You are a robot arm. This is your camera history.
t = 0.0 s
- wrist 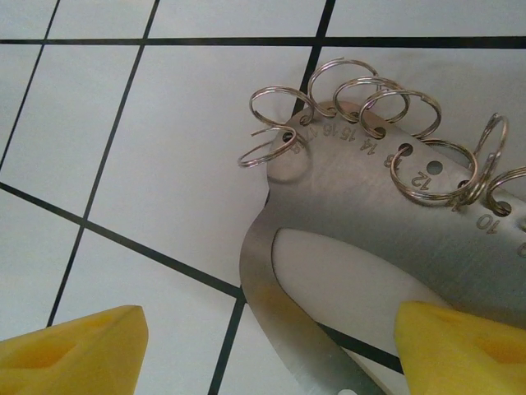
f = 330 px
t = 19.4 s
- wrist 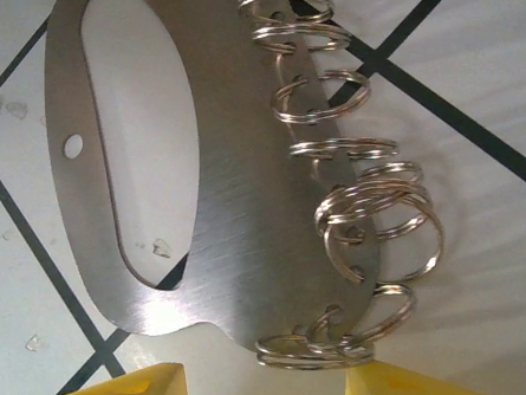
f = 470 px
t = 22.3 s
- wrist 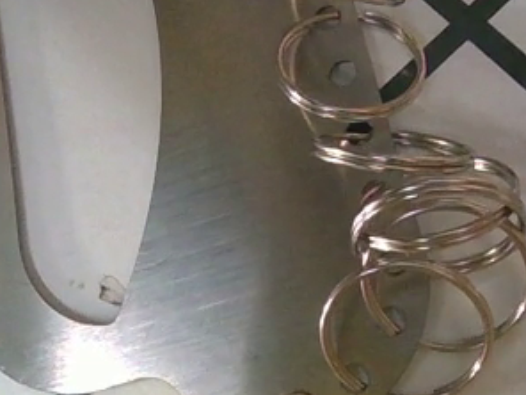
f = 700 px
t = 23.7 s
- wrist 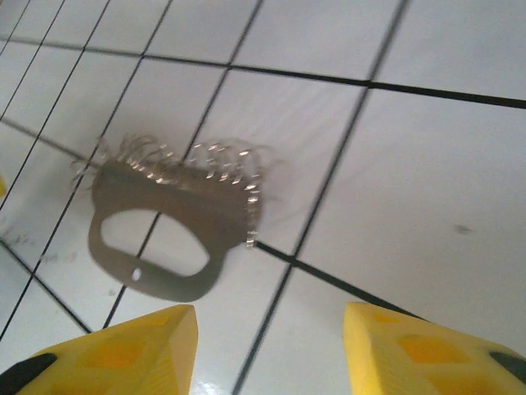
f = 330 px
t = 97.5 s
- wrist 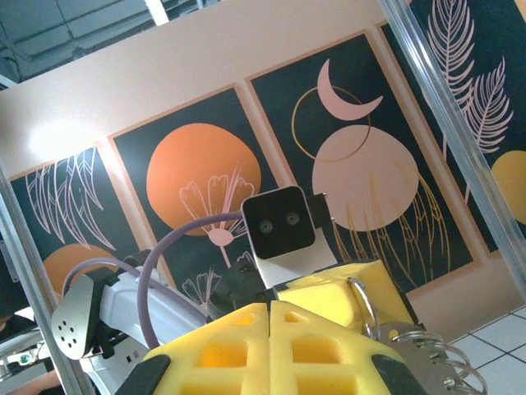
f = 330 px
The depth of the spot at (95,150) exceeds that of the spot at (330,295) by 62.2 centimetres.
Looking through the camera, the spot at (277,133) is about 77.0 centimetres away.
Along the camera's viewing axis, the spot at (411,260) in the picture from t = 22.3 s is 9.9 centimetres out.
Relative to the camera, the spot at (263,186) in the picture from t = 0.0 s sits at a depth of 12.4 centimetres.
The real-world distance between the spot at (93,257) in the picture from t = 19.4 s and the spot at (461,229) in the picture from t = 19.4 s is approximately 9.4 centimetres.
